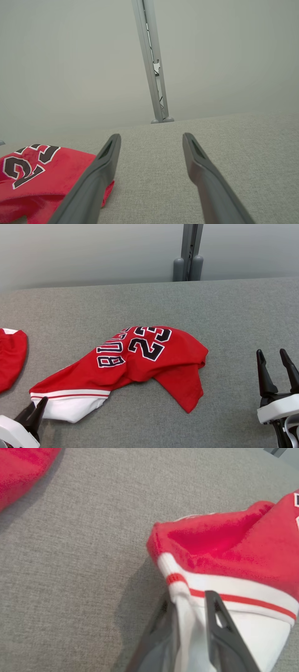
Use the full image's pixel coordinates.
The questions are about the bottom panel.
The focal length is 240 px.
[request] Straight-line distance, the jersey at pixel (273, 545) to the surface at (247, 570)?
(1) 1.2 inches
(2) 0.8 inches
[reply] 1
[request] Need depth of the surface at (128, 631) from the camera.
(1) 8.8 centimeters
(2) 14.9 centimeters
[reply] 2
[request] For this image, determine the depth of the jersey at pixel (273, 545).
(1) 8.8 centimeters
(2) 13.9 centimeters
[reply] 2
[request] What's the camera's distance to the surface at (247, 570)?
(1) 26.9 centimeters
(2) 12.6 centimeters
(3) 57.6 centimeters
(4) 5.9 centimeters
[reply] 2
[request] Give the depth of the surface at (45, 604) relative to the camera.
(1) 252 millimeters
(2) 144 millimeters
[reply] 2
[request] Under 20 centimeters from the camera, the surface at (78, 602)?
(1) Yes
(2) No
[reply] 1
